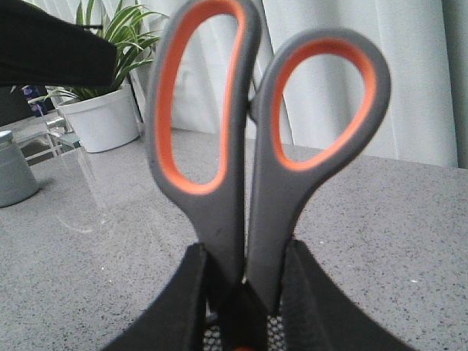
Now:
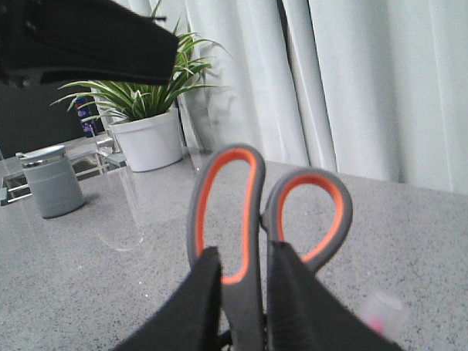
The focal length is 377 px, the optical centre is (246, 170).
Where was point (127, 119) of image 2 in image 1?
[76, 98]
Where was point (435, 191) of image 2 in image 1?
[383, 159]
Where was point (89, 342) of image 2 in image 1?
[55, 332]
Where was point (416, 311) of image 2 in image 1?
[364, 275]
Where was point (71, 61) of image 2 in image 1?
moved
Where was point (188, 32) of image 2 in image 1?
[135, 3]
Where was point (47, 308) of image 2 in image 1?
[9, 302]
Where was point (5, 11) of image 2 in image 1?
moved
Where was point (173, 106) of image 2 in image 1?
[125, 82]
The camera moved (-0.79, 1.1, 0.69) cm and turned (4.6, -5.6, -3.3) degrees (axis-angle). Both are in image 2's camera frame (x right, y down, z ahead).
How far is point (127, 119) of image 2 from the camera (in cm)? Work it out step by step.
In image 1: (76, 98)
Lens distortion: small
Corrected for the turn = (76, 98) rotated by (-4.6, 5.6, 3.3) degrees = (124, 123)
Shift in y = 123 - 119 = 4 px, too small to triangulate
Depth: about 97.9 cm
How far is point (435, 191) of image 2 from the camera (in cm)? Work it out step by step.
In image 1: (383, 159)
Lens distortion: small
Corrected for the turn = (383, 159) rotated by (-4.6, 5.6, 3.3) degrees = (426, 199)
Shift in x = 426 - 435 = -9 px, too small to triangulate
Depth: about 49.0 cm
